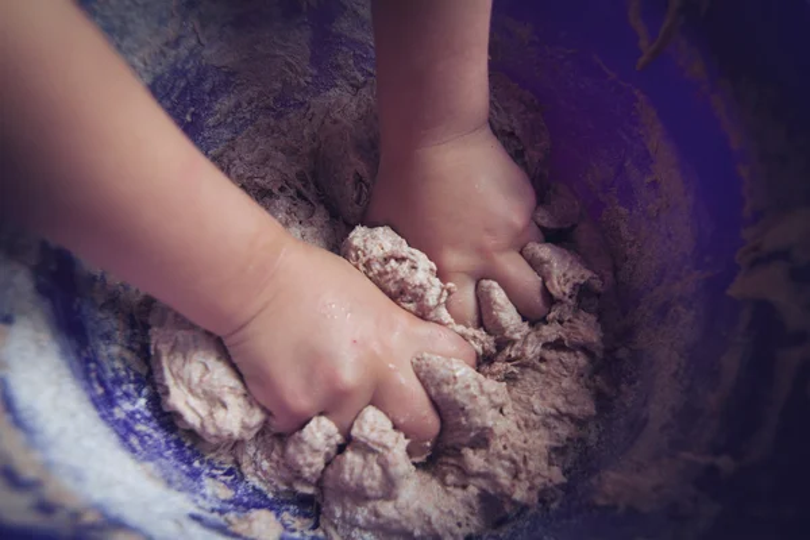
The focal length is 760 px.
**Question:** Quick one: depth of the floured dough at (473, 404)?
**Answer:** 0.301 m.

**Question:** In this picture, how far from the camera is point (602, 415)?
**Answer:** 0.316 m.

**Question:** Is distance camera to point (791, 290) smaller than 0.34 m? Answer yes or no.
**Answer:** Yes.

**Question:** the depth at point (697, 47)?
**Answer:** 0.295 m.

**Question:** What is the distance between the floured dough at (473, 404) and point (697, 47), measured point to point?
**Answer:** 0.164 m.

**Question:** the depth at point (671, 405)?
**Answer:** 0.286 m.

